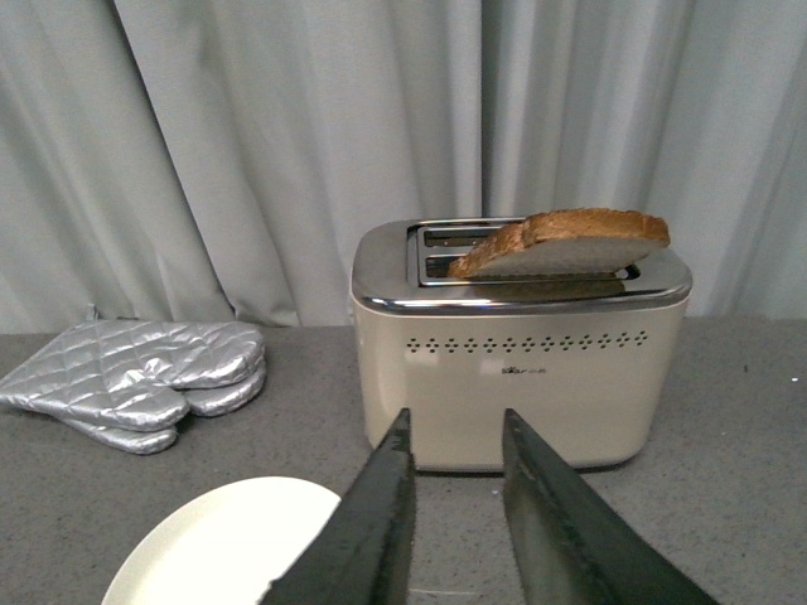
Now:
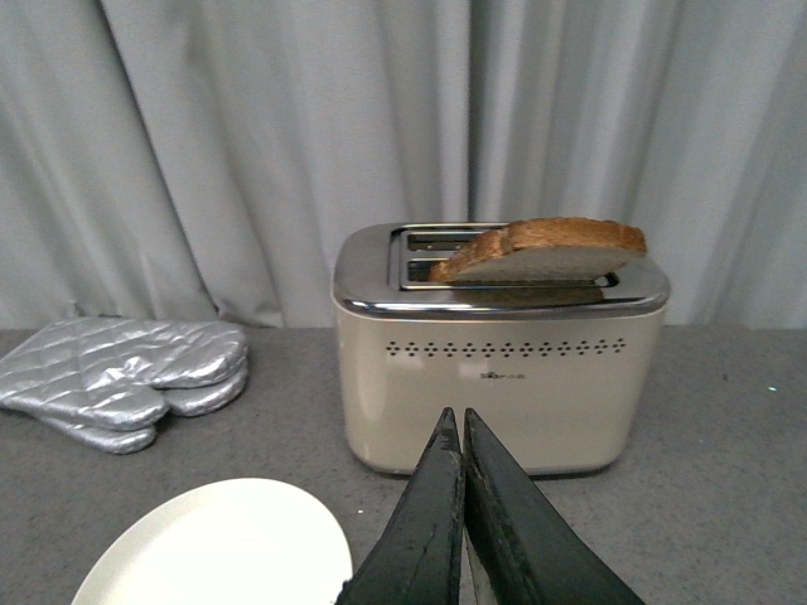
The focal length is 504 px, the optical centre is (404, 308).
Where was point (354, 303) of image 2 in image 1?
[374, 300]
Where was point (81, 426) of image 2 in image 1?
[104, 428]
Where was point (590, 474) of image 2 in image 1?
[612, 468]
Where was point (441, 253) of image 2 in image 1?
[459, 249]
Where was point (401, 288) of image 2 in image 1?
[420, 284]
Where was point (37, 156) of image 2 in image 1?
[54, 162]
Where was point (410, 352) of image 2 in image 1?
[431, 348]
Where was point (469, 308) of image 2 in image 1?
[489, 303]
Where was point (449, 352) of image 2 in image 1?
[470, 348]
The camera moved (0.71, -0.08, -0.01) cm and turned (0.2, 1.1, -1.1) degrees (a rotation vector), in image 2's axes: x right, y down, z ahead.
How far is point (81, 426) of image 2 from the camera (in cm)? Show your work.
In image 1: (104, 428)
Lens distortion: small
Corrected for the turn = (104, 428) rotated by (-0.2, -1.1, 1.1) degrees = (88, 425)
Disparity in x = 88 - 81 = 7 px, too small to triangulate
Estimated depth: about 47.0 cm
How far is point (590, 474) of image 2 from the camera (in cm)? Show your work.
In image 1: (612, 468)
Lens distortion: small
Corrected for the turn = (612, 468) rotated by (-0.2, -1.1, 1.1) degrees = (598, 473)
Disparity in x = 598 - 590 = 8 px, too small to triangulate
Estimated depth: about 44.0 cm
